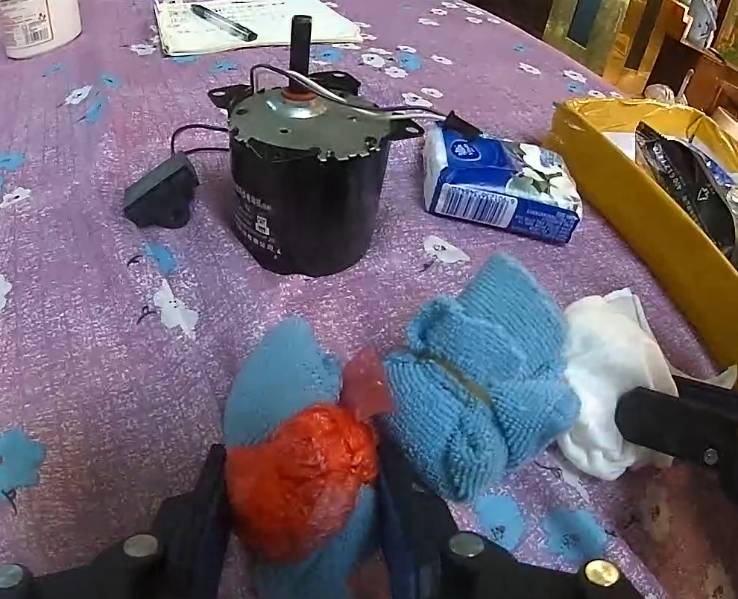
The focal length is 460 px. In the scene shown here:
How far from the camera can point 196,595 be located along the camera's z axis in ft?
0.204

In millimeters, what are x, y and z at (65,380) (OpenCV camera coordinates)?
(-100, 26, 126)

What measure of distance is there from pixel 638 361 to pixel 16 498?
0.201 meters

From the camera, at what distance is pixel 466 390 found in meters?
0.117

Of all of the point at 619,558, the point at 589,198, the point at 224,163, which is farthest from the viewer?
the point at 589,198

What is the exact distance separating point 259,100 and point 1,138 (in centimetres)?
21.2

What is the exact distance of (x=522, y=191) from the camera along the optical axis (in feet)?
0.641

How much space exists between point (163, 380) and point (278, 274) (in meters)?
0.059

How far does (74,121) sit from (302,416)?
10.02 inches

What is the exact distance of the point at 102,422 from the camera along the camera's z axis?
0.393 feet

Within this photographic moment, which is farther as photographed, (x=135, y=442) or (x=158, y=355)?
(x=158, y=355)

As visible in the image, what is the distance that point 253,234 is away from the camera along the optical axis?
0.162 meters

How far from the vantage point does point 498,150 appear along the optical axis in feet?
0.699

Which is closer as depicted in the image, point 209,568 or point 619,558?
point 209,568

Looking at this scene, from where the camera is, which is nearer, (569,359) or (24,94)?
(569,359)

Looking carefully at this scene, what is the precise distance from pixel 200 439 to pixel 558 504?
114 millimetres

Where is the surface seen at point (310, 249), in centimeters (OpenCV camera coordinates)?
(-2.1, -1.8, 16.3)

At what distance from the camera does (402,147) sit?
9.64 inches

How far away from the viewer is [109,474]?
0.110 meters

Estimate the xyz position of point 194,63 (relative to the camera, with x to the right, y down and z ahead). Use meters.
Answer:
(-0.124, -0.182, 0.296)

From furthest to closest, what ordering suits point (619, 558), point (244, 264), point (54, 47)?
point (54, 47)
point (244, 264)
point (619, 558)

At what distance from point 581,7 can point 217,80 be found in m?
2.196

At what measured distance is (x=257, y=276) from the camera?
0.167m
